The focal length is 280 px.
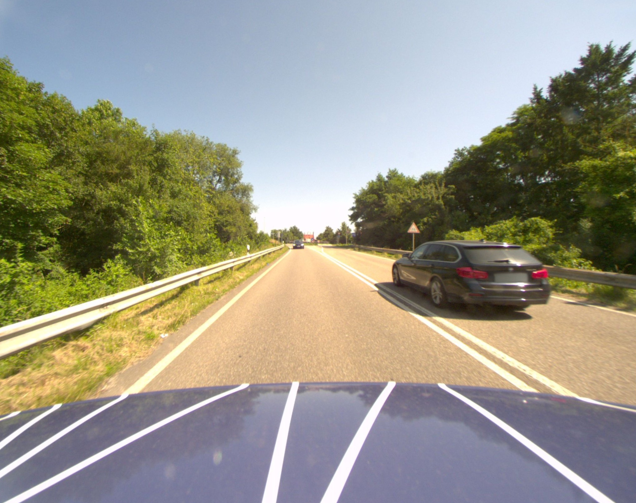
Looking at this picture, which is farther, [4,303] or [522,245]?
[522,245]

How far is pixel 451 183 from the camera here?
36204mm

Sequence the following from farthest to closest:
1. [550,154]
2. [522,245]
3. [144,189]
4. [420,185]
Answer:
[420,185] → [550,154] → [522,245] → [144,189]

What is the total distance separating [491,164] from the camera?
36.8m

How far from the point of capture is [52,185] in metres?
11.7

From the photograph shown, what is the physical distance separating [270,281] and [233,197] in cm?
2648

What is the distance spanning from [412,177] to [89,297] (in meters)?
43.2

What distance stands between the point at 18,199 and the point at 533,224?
2922 cm

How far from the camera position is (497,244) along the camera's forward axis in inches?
787

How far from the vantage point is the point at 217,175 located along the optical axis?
40.8 metres

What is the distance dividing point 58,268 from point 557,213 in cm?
3567

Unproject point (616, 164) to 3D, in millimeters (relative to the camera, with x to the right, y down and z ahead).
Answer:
(13284, -3936, 13733)

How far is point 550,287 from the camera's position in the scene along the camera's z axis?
163 inches

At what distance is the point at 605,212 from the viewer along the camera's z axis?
1409 centimetres

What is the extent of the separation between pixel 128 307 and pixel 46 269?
11.7 m

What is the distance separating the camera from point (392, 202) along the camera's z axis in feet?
128

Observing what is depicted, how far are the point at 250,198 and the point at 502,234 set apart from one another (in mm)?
29825

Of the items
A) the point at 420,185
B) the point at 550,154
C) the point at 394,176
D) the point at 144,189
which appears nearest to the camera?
the point at 144,189

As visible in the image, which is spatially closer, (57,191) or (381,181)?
(57,191)

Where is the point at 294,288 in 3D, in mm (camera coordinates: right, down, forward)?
(-827, 1222, 9548)

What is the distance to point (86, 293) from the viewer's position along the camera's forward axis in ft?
26.6

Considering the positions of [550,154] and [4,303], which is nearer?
[4,303]

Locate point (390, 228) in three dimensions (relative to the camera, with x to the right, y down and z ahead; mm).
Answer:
(9390, -3052, 38792)
